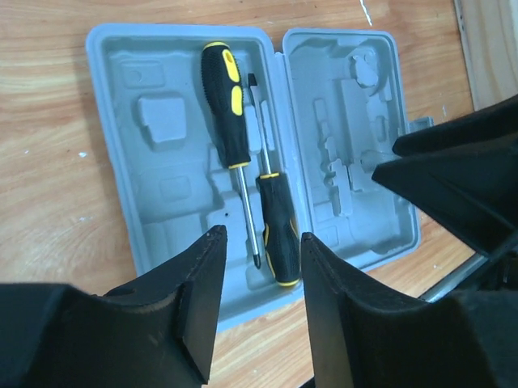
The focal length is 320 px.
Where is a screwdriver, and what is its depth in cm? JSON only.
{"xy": [281, 236], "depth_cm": 22.8}
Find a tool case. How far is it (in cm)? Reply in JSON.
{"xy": [333, 99], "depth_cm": 26.8}
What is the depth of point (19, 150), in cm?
18.0
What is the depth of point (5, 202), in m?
0.178
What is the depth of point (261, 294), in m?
0.236
